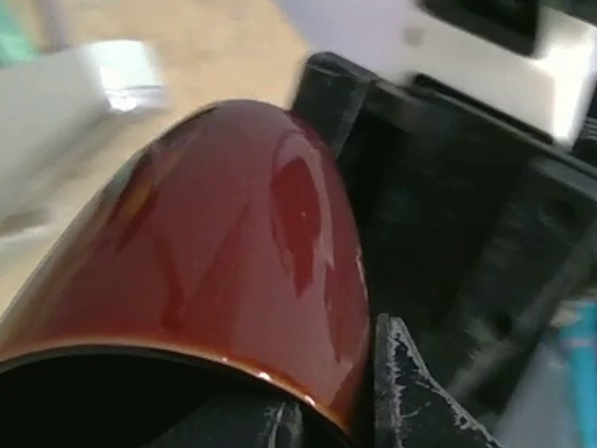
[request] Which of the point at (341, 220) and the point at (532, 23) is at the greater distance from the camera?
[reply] The point at (532, 23)
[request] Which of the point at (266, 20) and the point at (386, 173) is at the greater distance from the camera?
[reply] The point at (266, 20)
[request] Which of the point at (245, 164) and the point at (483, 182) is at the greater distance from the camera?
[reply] The point at (483, 182)
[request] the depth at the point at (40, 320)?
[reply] Approximately 10.2 centimetres
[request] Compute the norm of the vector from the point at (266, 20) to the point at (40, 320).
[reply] Approximately 70.3 centimetres
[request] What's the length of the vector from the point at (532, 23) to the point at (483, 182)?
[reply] Approximately 4.5 centimetres
